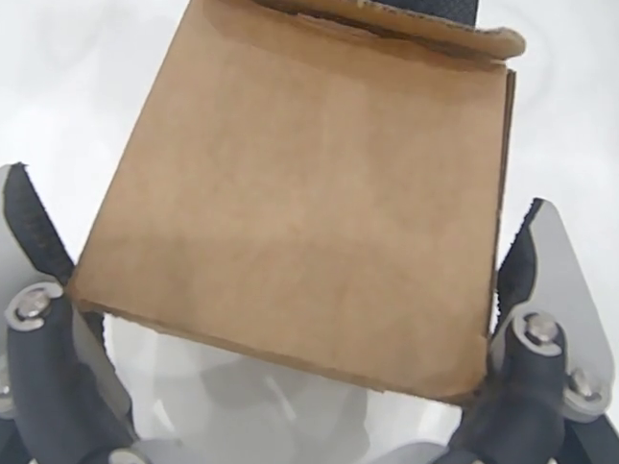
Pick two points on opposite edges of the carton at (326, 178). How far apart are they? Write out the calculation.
Actual size ~ 8.1 cm
Endpoints: (134, 127), (498, 225)
Apparent size = sqrt((498 - 134)**2 + (225 - 127)**2) = 377 px
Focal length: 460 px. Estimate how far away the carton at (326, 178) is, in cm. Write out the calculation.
Distance from the camera = focal length * actual size / apparent size = 460 * 8.1 / 377 = 9.9 cm
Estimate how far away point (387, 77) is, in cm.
10.8
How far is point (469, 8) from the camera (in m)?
0.142
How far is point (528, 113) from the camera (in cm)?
20.3
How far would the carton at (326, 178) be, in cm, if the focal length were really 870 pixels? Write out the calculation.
Distance from the camera = focal length * actual size / apparent size = 870 * 8.1 / 377 = 18.7 cm
